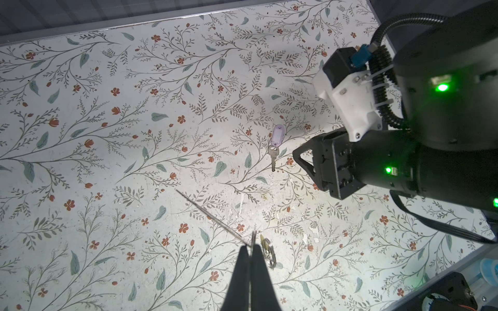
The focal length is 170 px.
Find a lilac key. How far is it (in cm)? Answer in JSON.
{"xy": [279, 131], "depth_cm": 38.5}
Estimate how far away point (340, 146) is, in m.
0.188
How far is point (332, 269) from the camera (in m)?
0.342
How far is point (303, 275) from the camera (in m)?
0.332
